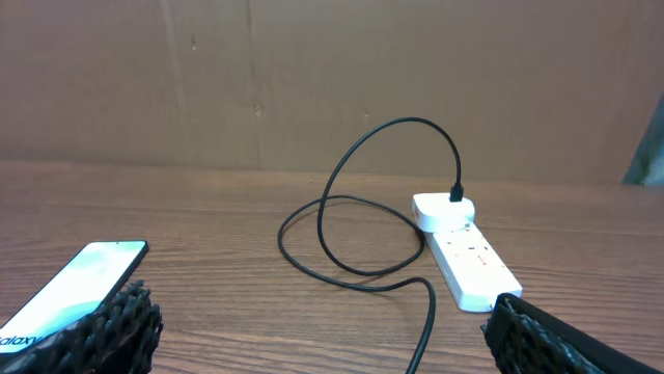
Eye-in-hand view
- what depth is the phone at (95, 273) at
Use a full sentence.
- The camera sees the phone at (95, 273) at a depth of 36.3 centimetres.
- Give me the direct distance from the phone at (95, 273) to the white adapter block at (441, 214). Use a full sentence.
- The direct distance between the phone at (95, 273) and the white adapter block at (441, 214) works out to 39.2 centimetres.
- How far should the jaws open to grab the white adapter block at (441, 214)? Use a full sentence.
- To grasp the white adapter block at (441, 214), the gripper must open about 4.6 centimetres.
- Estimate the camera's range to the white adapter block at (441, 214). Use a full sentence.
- The white adapter block at (441, 214) is at a depth of 39.7 centimetres.
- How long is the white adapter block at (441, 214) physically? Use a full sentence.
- Measured along its longest side, the white adapter block at (441, 214) is about 7.1 centimetres.
